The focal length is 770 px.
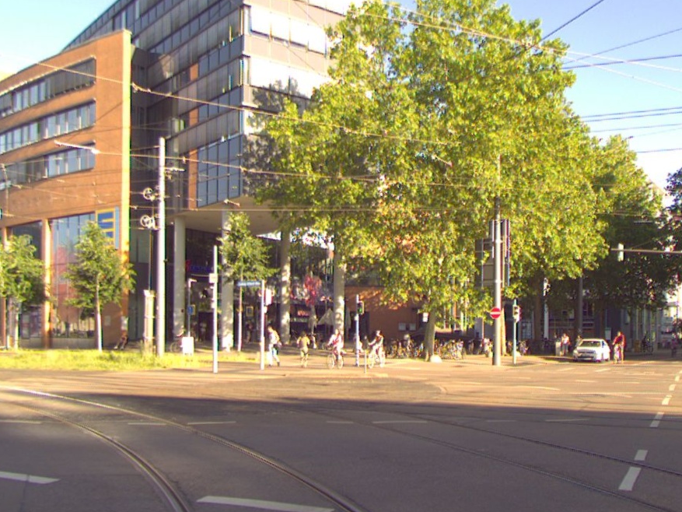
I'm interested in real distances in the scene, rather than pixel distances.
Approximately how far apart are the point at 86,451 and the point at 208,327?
60973 millimetres

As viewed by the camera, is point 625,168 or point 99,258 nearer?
point 99,258

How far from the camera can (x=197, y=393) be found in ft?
57.3

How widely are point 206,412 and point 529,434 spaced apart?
18.1 ft

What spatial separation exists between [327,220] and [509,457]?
3163 cm

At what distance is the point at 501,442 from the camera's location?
1029cm

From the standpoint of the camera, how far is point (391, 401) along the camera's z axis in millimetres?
15865

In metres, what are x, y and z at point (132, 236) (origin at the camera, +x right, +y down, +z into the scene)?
(-16.85, -1.52, 62.82)

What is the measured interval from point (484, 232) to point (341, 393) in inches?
1197

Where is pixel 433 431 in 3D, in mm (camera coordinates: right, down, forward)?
(1393, 2533, 11425)

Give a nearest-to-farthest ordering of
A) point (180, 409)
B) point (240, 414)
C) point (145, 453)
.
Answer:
point (145, 453) → point (240, 414) → point (180, 409)

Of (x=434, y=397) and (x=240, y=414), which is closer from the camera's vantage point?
(x=240, y=414)

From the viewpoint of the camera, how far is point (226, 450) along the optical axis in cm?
925

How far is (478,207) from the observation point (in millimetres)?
48642

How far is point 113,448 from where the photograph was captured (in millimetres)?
9365

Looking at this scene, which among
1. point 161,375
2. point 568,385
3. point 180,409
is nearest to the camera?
point 180,409

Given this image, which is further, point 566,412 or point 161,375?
point 161,375

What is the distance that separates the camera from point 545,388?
20.2 metres

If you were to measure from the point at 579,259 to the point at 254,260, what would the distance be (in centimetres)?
2515

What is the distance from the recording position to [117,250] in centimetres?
5842

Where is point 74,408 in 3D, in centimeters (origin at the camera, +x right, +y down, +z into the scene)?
(-482, 265, 1376)

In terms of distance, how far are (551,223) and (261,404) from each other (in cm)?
3665

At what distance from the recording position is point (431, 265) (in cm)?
4460
